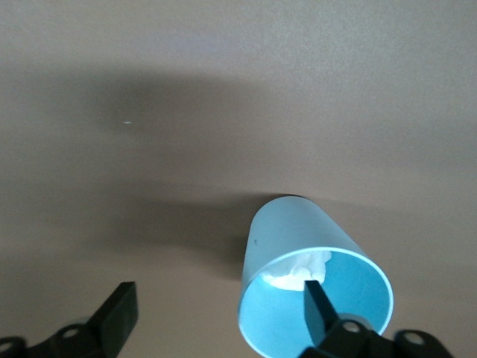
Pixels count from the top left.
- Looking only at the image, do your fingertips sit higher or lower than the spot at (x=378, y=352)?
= higher
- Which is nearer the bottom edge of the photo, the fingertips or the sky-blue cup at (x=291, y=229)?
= the fingertips
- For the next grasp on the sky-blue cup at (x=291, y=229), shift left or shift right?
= right
